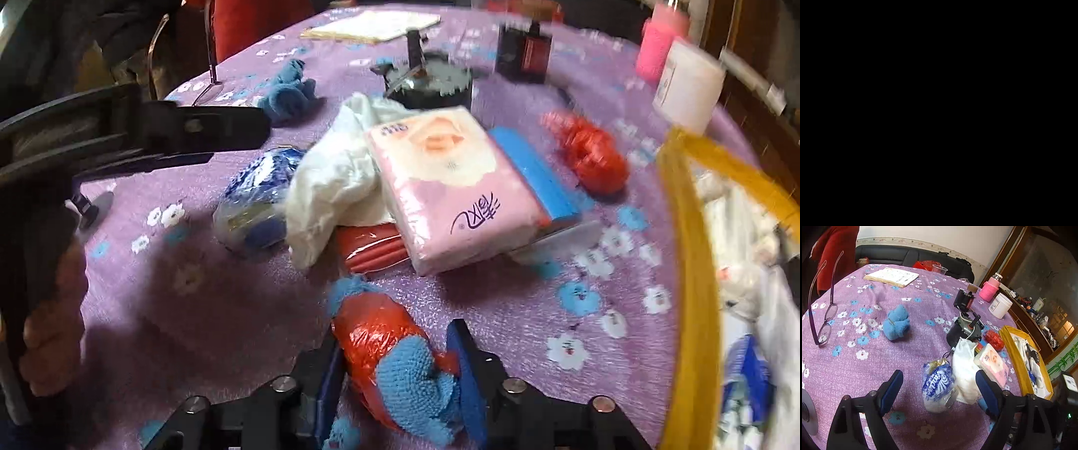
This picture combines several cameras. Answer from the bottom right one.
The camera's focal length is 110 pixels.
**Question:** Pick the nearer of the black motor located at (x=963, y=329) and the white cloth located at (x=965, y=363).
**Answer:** the white cloth

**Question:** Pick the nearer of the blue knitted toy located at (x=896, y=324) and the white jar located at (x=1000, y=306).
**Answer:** the blue knitted toy

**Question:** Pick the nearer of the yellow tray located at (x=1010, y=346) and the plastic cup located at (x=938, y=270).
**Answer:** the yellow tray

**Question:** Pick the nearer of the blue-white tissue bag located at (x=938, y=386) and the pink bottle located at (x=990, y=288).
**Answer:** the blue-white tissue bag

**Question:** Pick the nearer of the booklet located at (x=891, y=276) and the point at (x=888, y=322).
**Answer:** the point at (x=888, y=322)

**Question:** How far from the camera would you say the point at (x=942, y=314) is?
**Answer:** 28.0 cm

